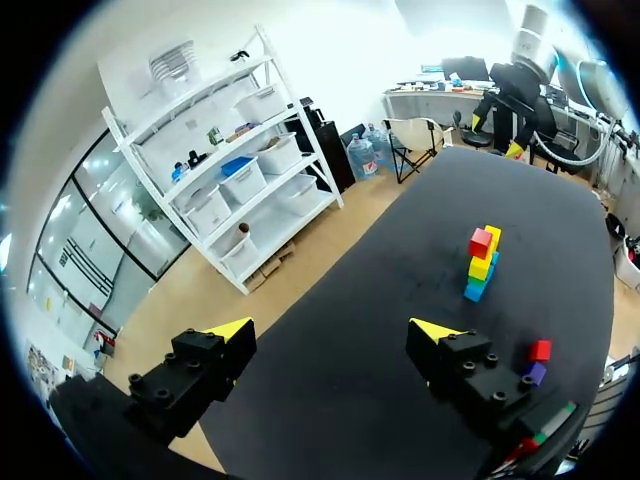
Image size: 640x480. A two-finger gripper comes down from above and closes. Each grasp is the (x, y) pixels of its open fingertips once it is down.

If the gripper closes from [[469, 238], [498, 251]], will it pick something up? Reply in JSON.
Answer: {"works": true}

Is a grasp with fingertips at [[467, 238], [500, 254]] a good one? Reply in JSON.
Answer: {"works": true}

